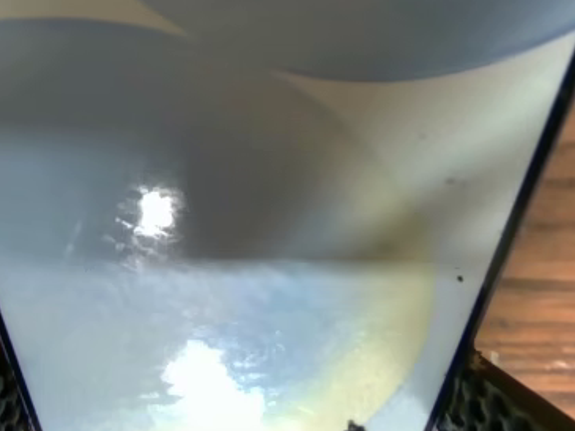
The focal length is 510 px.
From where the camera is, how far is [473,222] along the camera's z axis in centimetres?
7.1

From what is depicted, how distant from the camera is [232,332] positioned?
78 millimetres

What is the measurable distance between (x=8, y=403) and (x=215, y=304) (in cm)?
4.0

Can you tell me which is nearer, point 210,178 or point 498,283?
point 210,178

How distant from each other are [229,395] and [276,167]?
1.69 inches

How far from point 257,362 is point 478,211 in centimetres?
3.9

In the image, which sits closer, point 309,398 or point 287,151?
point 287,151

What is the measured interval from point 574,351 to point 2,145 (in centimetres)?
10.8

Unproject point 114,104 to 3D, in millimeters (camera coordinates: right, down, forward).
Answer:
(-20, -13, 56)

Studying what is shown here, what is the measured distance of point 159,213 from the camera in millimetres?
65

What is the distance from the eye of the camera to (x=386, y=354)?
0.084 meters

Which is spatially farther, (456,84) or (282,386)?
(282,386)

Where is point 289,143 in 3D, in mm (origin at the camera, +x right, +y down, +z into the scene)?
(0, -9, 61)

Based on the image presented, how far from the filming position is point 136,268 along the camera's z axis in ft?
0.229

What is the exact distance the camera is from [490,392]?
0.085m

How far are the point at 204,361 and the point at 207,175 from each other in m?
0.033

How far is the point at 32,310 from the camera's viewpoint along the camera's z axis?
0.239ft

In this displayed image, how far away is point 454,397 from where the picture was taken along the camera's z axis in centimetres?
9.3

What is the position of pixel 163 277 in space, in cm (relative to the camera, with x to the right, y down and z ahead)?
(-1.8, 0.9, 7.1)

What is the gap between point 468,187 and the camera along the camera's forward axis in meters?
0.068

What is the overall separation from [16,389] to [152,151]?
0.175 feet
